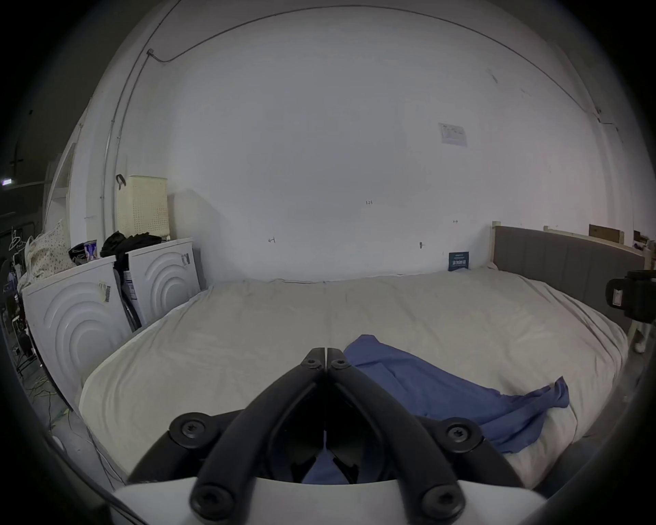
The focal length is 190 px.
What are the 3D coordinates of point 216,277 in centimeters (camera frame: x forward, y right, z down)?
(132.9, -84.9, 10.2)

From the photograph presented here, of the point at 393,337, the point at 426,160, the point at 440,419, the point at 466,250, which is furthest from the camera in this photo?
the point at 466,250

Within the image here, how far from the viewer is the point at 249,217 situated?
121.6 cm

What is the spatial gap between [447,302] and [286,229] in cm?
99.9

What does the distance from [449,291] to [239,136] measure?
1.608 meters

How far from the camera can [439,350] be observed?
17.42 inches

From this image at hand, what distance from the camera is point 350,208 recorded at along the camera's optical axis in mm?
1163

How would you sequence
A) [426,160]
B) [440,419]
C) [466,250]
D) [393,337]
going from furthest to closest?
[466,250] > [426,160] > [393,337] > [440,419]

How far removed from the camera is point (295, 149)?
109.8 centimetres

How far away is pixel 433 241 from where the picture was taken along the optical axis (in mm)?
1170

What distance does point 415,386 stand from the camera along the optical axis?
343mm

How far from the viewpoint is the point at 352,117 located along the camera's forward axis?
102.6 cm

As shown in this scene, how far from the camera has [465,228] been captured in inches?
44.51

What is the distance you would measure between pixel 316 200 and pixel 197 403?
1138 mm

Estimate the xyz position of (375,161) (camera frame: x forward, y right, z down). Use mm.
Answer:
(1089, 296, -636)

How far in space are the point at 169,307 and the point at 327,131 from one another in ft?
4.796

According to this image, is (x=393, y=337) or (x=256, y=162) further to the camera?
(x=256, y=162)

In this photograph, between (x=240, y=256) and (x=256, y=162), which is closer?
(x=256, y=162)

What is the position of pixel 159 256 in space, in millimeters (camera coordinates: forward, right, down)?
(845, -971, -43)

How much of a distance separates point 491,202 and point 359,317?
1337 millimetres

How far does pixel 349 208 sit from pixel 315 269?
0.438 m

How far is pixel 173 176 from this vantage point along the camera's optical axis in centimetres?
116.9
